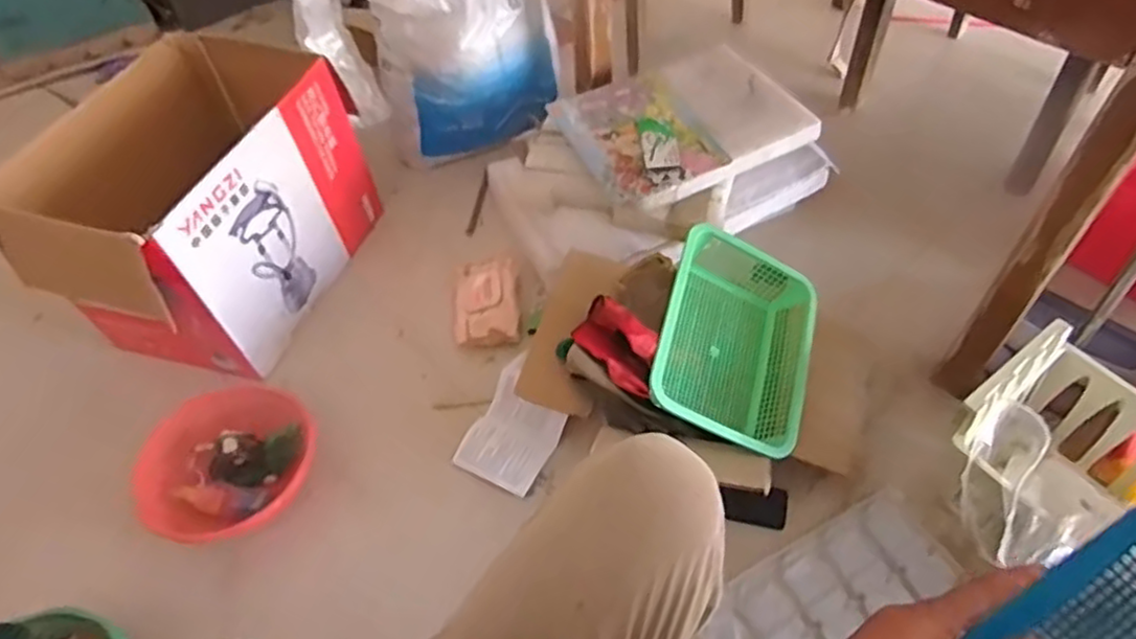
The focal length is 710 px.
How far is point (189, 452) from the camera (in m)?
0.979
